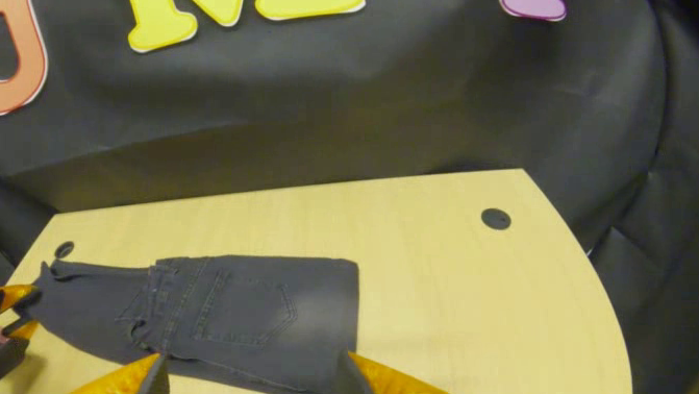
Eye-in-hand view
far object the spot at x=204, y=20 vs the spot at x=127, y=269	the spot at x=127, y=269
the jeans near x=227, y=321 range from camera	34cm
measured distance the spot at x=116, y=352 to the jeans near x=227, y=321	16cm
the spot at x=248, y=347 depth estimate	32cm
